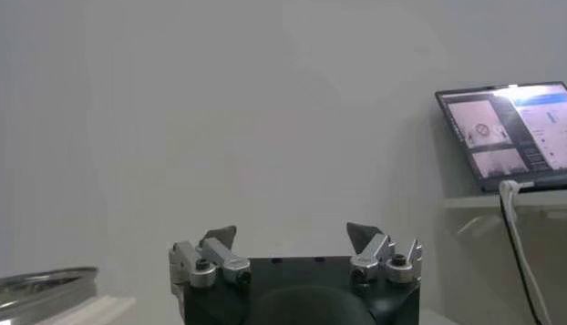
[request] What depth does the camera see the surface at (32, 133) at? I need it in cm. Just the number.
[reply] 56.3
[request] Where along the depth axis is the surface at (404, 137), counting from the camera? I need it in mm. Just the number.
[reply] 664
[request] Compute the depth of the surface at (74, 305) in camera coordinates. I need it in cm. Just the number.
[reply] 26.6
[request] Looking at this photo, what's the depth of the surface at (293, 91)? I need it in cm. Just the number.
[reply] 63.7
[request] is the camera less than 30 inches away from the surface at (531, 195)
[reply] yes
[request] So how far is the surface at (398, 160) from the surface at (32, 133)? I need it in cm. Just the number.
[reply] 73.4
